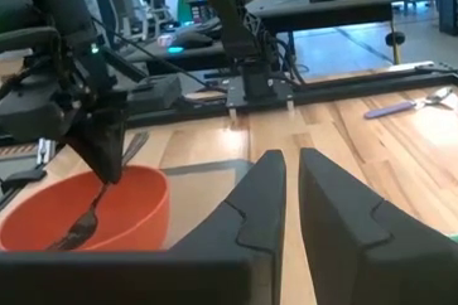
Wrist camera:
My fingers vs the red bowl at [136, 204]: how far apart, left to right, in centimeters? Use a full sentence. The off-center distance of the red bowl at [136, 204] from the gripper centerline is 13.5 centimeters to the left.
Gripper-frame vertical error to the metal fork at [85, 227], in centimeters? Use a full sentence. The up/down offset of the metal fork at [85, 227] from the tool axis, in the gripper frame, is 21.0 centimeters down.
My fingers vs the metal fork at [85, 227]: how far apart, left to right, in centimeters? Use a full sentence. The off-center distance of the metal fork at [85, 227] from the gripper centerline is 18.2 centimeters to the left.
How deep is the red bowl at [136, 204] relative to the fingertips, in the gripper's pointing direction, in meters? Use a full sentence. Ignoring sideways offset, the red bowl at [136, 204] is ahead of the fingertips along the gripper's pointing direction by 0.261 meters.
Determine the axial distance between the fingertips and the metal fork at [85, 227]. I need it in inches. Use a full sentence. The forward distance from the fingertips along the approach axis to the metal fork at [85, 227] is 9.3 inches.
